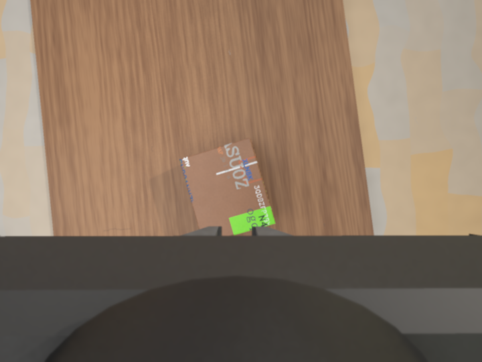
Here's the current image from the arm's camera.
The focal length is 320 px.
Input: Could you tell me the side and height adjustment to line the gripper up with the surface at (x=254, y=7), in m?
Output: 0.015 m right and 0.134 m up, roughly.
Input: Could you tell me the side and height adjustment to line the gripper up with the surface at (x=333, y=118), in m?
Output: 0.079 m right and 0.043 m up, roughly.
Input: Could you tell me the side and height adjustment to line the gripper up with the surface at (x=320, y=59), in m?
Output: 0.069 m right and 0.090 m up, roughly.
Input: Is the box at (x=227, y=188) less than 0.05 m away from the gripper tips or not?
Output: no
